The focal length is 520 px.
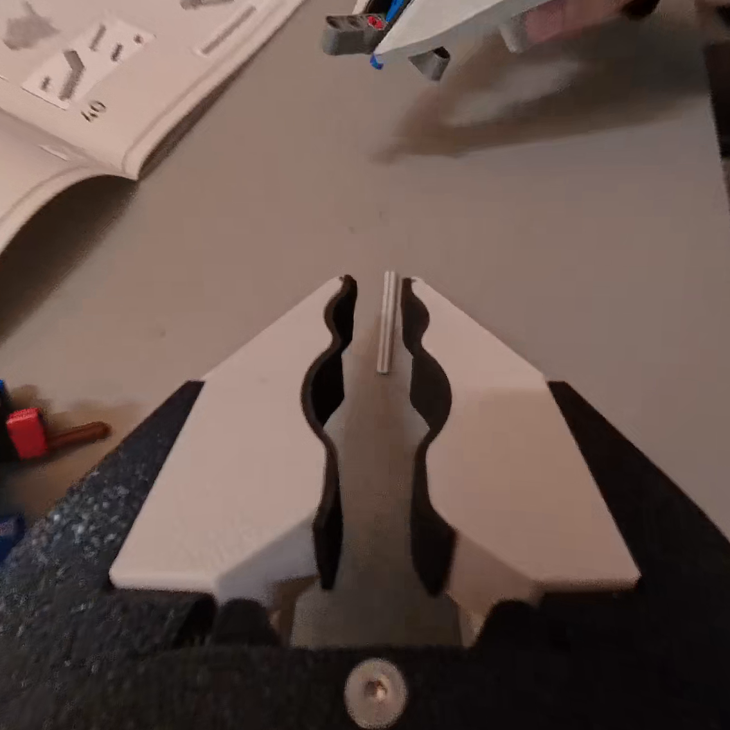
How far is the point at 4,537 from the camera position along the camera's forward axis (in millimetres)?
146

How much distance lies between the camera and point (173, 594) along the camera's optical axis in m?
0.065

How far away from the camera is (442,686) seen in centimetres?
5.2

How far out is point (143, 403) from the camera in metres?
0.175

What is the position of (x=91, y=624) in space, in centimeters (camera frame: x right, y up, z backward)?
(-3.1, -2.9, -6.2)

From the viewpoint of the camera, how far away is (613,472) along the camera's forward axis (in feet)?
0.257

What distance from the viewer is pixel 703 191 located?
0.697 ft

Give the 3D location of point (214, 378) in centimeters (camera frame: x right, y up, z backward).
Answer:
(-2.8, -0.2, -9.9)

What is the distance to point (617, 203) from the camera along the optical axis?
0.209 meters

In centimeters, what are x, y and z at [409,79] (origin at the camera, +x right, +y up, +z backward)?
(2.1, 13.2, -22.8)

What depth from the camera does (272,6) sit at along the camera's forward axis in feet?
0.784

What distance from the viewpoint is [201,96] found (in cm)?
21.4

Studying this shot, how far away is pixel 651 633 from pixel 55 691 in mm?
65
